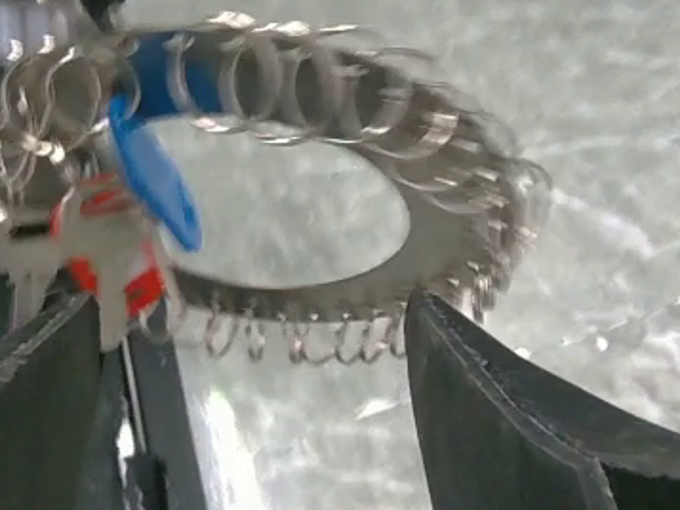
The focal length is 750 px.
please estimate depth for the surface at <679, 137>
0.520 m.

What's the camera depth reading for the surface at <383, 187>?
0.544 m.

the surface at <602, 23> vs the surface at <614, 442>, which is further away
The surface at <602, 23>.

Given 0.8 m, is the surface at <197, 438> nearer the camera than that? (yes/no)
Yes.

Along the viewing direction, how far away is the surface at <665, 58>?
0.555 m.

